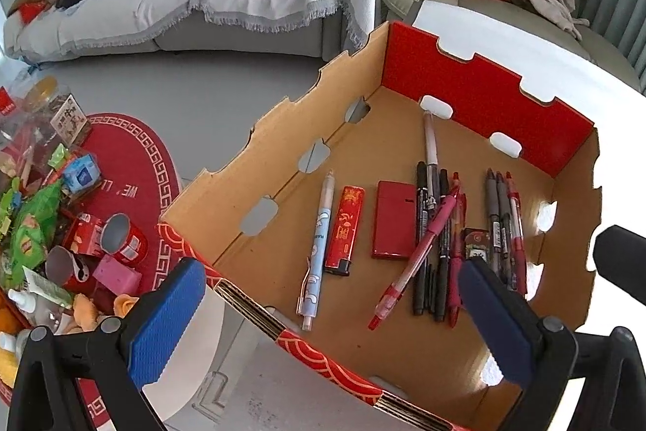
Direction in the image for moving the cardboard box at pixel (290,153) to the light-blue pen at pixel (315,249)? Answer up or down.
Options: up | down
down

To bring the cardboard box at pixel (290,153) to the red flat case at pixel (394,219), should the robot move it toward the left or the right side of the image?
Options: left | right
right

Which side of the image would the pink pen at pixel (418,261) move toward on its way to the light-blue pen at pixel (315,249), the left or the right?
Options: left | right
left

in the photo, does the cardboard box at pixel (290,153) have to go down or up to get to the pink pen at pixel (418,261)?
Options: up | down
down

